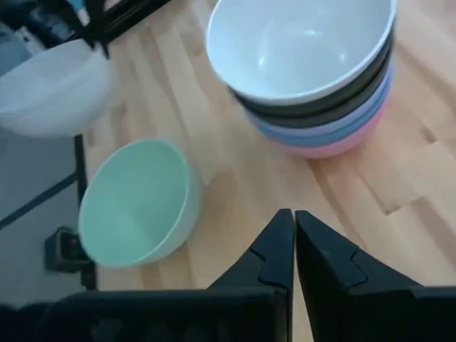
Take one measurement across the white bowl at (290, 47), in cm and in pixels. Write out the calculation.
Physical size ~ 13.0 cm
Edge pixels: (207, 52), (377, 52)
Size in pixels = 377 - 207 = 170 px
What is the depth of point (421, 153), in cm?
32.7
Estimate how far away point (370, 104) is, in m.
0.26
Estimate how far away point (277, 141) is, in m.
0.28
